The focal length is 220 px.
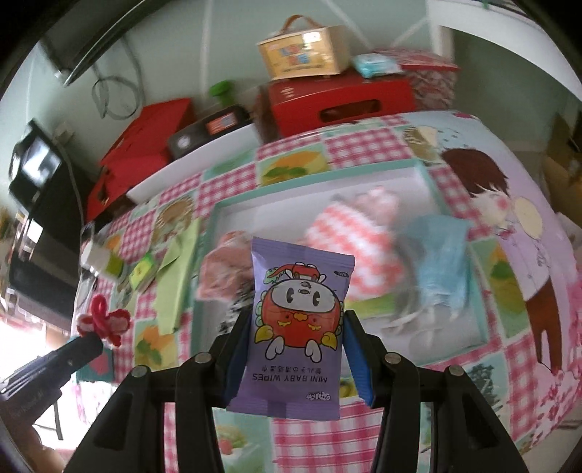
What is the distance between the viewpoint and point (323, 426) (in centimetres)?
16.4

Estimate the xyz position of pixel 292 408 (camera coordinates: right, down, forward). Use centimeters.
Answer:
(-0.1, 6.8, 8.4)

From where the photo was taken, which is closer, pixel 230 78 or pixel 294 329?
pixel 294 329

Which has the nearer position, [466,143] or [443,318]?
[443,318]

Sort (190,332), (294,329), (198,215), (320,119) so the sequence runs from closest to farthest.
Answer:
(294,329), (190,332), (198,215), (320,119)

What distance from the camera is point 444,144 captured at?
0.266 m

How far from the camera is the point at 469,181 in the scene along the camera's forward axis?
227 millimetres

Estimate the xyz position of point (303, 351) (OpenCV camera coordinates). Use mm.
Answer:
(4, 43, 96)

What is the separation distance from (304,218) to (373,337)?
8.08 inches

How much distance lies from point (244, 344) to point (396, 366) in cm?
6.5

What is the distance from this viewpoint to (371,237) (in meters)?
0.149

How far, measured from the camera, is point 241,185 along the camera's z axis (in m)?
0.350

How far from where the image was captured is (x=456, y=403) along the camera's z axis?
1.83 inches

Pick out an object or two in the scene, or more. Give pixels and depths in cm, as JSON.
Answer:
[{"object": "wipes packet", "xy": [297, 320], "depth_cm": 10.2}, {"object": "white tray", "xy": [320, 189], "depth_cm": 28.6}]

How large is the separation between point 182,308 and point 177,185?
29.1 centimetres

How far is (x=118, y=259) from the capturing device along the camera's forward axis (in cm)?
34.4

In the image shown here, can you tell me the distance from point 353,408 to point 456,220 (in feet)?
0.654

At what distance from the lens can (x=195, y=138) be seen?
1.315 feet
